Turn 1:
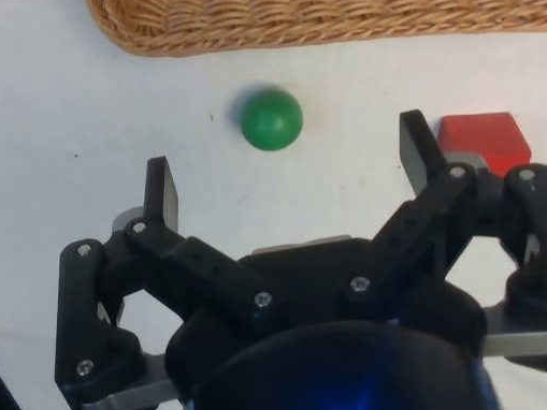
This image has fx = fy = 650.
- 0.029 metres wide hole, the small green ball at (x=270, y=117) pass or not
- no
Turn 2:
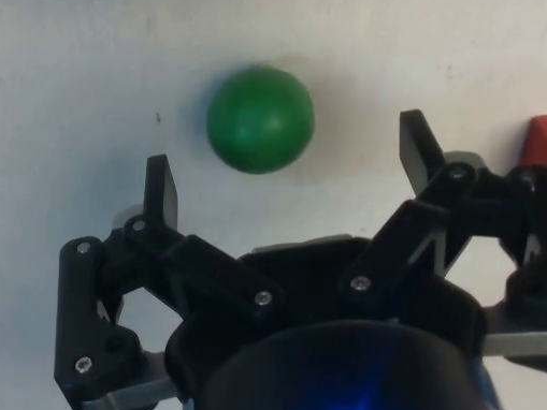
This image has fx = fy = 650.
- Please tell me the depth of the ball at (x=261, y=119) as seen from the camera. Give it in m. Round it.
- 0.25 metres
